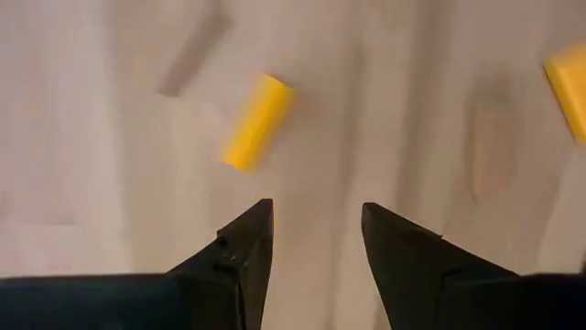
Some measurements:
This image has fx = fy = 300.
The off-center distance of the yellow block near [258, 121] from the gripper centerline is 39 mm to the left.
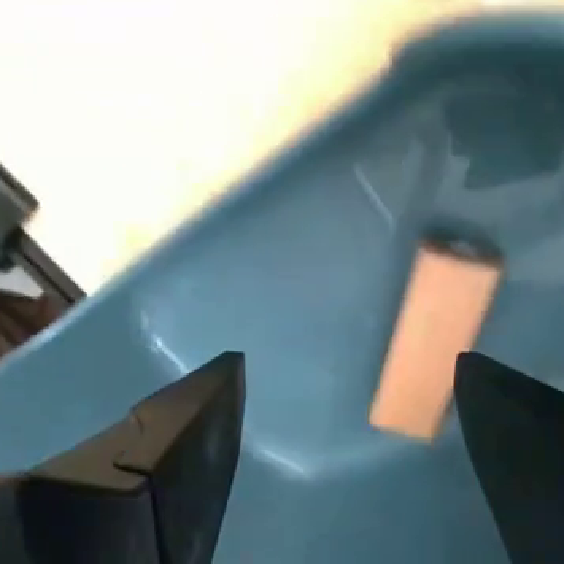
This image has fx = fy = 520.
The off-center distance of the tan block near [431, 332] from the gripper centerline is 30 mm to the right.
